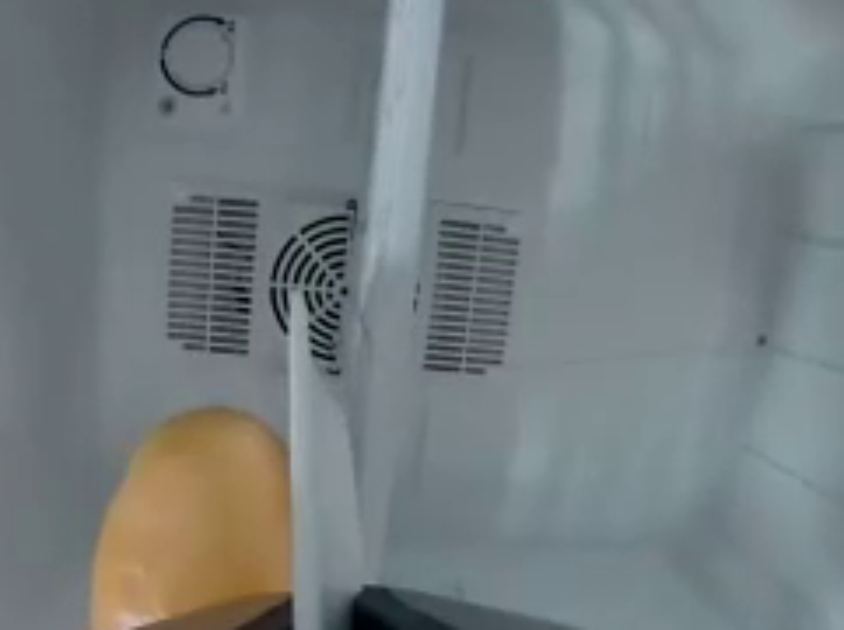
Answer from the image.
[INFO] the vent grille @ <218, 229> grasp width: 47 mm.
[INFO] lens-to-vent grille @ <218, 229> distance: 278 mm.
[INFO] length estimate for the vent grille @ <218, 229>: 85 mm.
